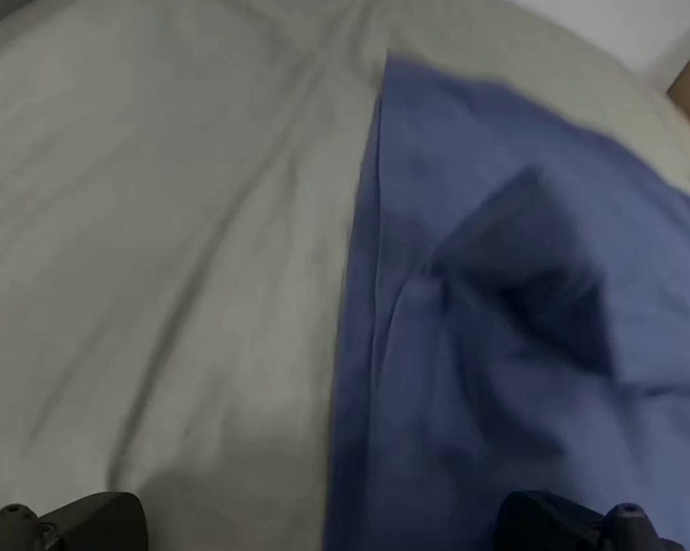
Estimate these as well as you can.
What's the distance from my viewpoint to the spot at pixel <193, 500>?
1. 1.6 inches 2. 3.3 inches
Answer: 2.
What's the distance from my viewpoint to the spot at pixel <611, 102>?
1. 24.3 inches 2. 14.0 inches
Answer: 2.
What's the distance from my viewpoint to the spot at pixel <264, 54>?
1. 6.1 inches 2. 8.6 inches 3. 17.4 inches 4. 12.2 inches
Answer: 2.
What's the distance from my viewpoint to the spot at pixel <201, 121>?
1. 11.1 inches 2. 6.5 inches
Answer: 2.
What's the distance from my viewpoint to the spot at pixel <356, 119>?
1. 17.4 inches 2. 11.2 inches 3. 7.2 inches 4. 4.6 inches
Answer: 3.
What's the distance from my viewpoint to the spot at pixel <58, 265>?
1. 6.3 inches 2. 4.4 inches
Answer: 2.
